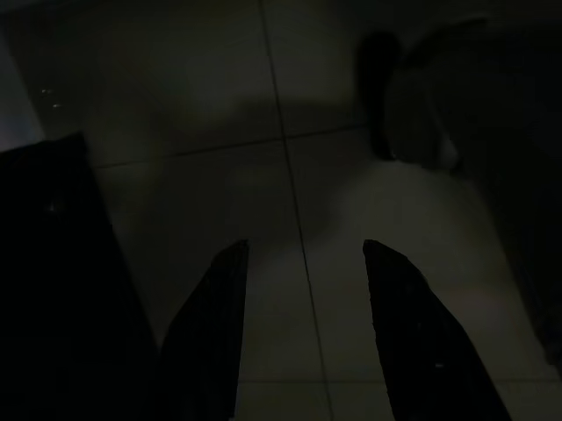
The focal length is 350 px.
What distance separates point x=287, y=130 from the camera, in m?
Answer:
approximately 0.577 m
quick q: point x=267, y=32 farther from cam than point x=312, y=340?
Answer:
nope
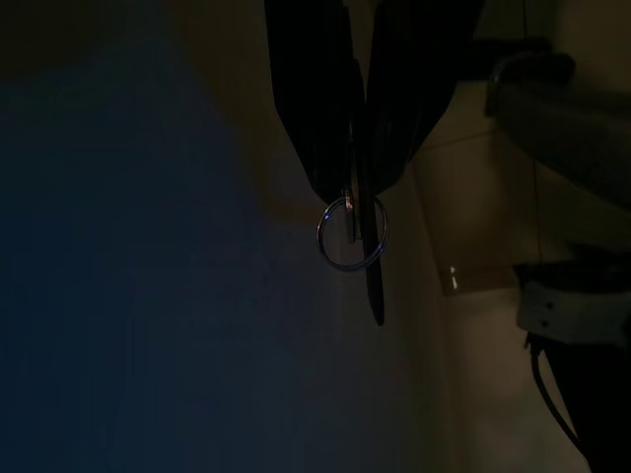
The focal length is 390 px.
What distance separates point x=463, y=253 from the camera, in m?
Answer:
approximately 0.832 m
